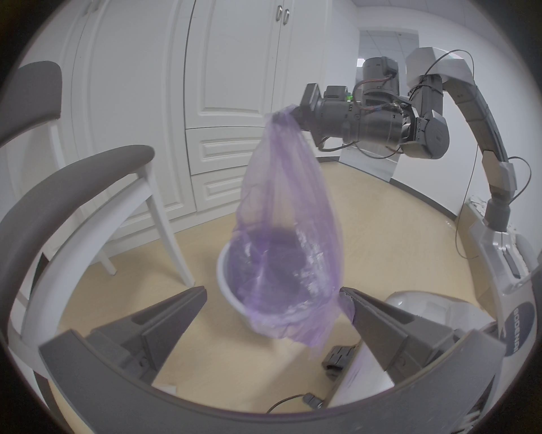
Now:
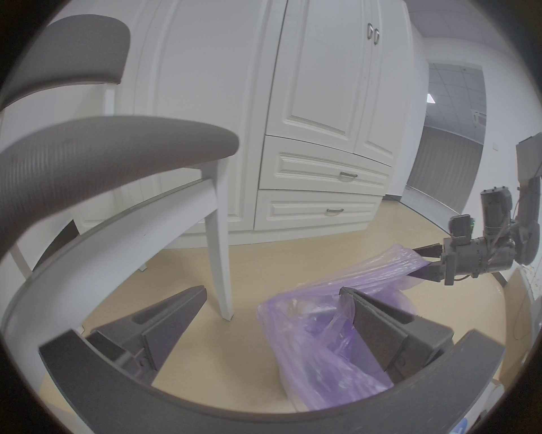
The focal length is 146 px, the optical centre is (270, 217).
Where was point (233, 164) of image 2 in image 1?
[161, 160]
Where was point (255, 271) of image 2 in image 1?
[206, 245]
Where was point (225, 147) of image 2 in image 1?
[141, 160]
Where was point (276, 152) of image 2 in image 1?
[198, 141]
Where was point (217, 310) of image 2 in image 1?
[182, 282]
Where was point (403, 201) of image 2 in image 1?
[342, 160]
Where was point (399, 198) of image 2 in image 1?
[337, 158]
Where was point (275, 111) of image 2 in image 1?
[190, 107]
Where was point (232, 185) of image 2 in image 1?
[167, 177]
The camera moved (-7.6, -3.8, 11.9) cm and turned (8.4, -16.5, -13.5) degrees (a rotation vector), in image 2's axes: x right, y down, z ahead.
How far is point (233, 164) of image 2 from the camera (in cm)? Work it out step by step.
In image 1: (161, 160)
Lens distortion: too large to triangulate
Depth ≈ 44.2 cm
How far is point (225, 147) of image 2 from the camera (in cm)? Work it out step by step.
In image 1: (141, 160)
Lens distortion: too large to triangulate
Depth ≈ 12.2 cm
